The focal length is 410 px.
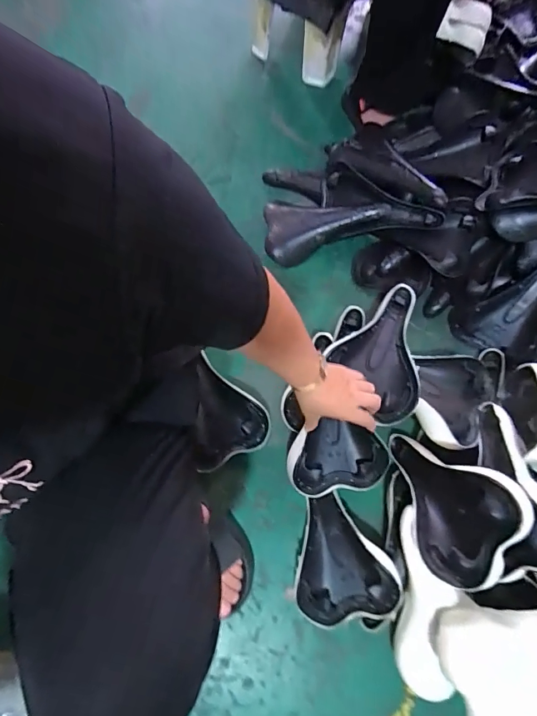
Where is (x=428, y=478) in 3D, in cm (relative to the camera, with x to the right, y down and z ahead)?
(25.1, 18.8, 64.7)

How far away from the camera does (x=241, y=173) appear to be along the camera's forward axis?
3.239 feet

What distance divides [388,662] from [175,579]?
20.41 inches

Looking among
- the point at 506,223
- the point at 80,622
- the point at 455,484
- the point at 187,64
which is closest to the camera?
the point at 80,622

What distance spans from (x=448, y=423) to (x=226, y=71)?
1.132m

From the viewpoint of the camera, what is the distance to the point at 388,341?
0.720 m

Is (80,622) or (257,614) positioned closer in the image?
(80,622)

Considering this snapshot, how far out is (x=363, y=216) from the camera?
81.6 centimetres

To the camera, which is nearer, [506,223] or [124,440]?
[124,440]

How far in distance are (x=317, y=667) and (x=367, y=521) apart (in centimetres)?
23.9

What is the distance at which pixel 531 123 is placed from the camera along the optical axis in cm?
79.5

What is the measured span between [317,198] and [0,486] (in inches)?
31.49

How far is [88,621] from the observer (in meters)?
0.312

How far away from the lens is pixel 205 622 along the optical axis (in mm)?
338

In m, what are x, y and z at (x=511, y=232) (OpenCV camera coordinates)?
(0.442, -0.229, 0.751)

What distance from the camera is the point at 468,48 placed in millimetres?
865

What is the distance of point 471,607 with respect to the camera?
596mm

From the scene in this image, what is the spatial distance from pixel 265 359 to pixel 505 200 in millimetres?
541

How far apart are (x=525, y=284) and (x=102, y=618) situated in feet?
2.659

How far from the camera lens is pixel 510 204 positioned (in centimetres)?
71.0

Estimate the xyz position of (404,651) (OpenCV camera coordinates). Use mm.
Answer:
(206, 442, 624)

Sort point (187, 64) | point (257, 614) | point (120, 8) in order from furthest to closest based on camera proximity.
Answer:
point (187, 64)
point (120, 8)
point (257, 614)
